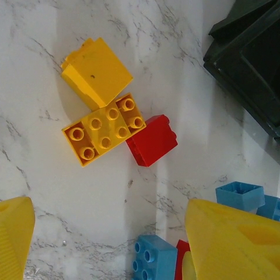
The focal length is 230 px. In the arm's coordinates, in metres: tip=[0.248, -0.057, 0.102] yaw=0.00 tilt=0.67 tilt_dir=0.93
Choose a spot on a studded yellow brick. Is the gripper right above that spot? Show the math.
Studded yellow brick: at (104, 129)
Spot straight below the gripper: (59, 177)
Gap right in the image ≈ 0.029 m
Gap up in the image ≈ 0.038 m
Image right, in the arm's axes = (cos(yaw), sin(yaw)) = (cos(0.00), sin(0.00)) = (1.000, 0.000)
Image up, in the arm's axes = (-sin(yaw), cos(yaw)) = (0.000, 1.000)
Move = gap right * image right + gap up * image up = 0.029 * (1.000, 0.000) + 0.038 * (0.000, 1.000) = (0.029, 0.038) m
Target = tip + move = (0.248, -0.057) + (0.029, 0.038) = (0.277, -0.019) m
Distance to move = sqrt(0.029^2 + 0.038^2) = 0.048 m
Lined up (within 0.02 m)? 0.048 >= 0.02, so no
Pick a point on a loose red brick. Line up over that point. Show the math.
Loose red brick: at (152, 140)
Spot straight below the gripper: (59, 177)
Gap right in the image ≈ 0.076 m
Gap up in the image ≈ 0.030 m
Image right, in the arm's axes = (cos(yaw), sin(yaw)) = (cos(0.00), sin(0.00)) = (1.000, 0.000)
Image up, in the arm's axes = (-sin(yaw), cos(yaw)) = (0.000, 1.000)
Move = gap right * image right + gap up * image up = 0.076 * (1.000, 0.000) + 0.030 * (0.000, 1.000) = (0.076, 0.030) m
Target = tip + move = (0.248, -0.057) + (0.076, 0.030) = (0.324, -0.027) m
Distance to move = sqrt(0.076^2 + 0.030^2) = 0.082 m
Lined up to begin with (within 0.02 m)? 0.082 >= 0.02, so no
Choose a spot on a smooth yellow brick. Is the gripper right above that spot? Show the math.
Smooth yellow brick: at (95, 73)
Spot straight below the gripper: (59, 177)
Gap right in the image ≈ 0.017 m
Gap up in the image ≈ 0.076 m
Image right, in the arm's axes = (cos(yaw), sin(yaw)) = (cos(0.00), sin(0.00)) = (1.000, 0.000)
Image up, in the arm's axes = (-sin(yaw), cos(yaw)) = (0.000, 1.000)
Move = gap right * image right + gap up * image up = 0.017 * (1.000, 0.000) + 0.076 * (0.000, 1.000) = (0.017, 0.076) m
Target = tip + move = (0.248, -0.057) + (0.017, 0.076) = (0.265, 0.019) m
Distance to move = sqrt(0.017^2 + 0.076^2) = 0.078 m
Lined up (within 0.02 m)? 0.078 >= 0.02, so no
